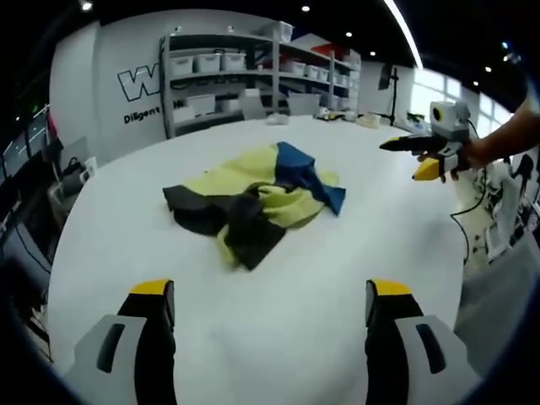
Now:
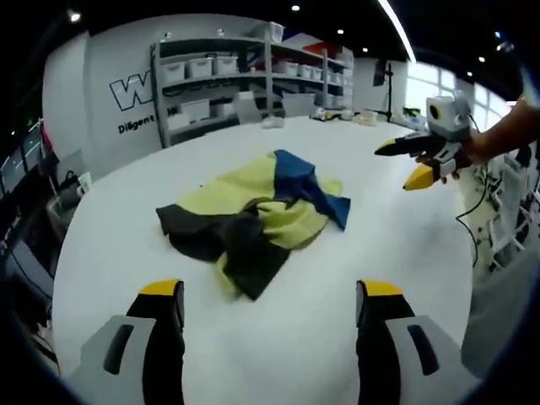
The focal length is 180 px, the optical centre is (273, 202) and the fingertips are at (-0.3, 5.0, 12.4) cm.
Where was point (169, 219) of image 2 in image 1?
[174, 198]
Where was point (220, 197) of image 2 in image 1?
[224, 181]
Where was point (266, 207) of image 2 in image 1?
[266, 189]
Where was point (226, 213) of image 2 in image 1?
[229, 194]
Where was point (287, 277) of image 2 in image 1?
[283, 252]
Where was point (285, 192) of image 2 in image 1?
[285, 179]
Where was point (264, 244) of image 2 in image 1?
[263, 222]
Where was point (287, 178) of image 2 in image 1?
[287, 167]
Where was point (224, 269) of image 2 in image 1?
[225, 239]
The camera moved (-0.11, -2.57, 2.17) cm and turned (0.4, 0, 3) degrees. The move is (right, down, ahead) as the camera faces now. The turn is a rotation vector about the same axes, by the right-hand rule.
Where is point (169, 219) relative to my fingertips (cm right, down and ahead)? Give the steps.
In image 1: (174, 198)
Lens distortion: too large to triangulate
Estimated depth ≈ 25.9 cm
Right of the camera ≈ -17.2 cm
Down from the camera ≈ 2.9 cm
From the fingertips = (right, down, depth) - fingertips = (-17.2, 2.9, 25.9) - (-0.3, 5.0, 12.4) = (-16.9, -2.1, 13.5) cm
Would closing now pinch that exact spot? no
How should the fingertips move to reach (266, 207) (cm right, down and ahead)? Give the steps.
In image 1: (266, 189)
Lens distortion: small
With the camera's turn undone = (266, 189) rotated by (-0.4, 0, -3) degrees = (265, 191)
Disparity in y = 191 - 207 = -16 px
Pixels from centre = 191 - 202 = -11 px
Depth = (focal length · move down - pixels from centre · move ahead) / disparity = (180 · (-2.57) - (-11) · 2.17) / (-16) = (-462.6 - (-23.87)) / (-16) = -438.73 / (-16) = 27.4 cm
Right of the camera = (x - centre x) · depth / focal length = (266 - 273) · 27.4 / 180 = -1.1 cm
Down from the camera = (y - centre y) · depth / focal length = (207 - 202) · 27.4 / 180 = 0.8 cm
From the fingertips = (right, down, depth) - fingertips = (-1.1, 0.8, 27.4) - (-0.3, 5.0, 12.4) = (-0.8, -4.2, 15.0) cm
Would closing now pinch that exact spot? no
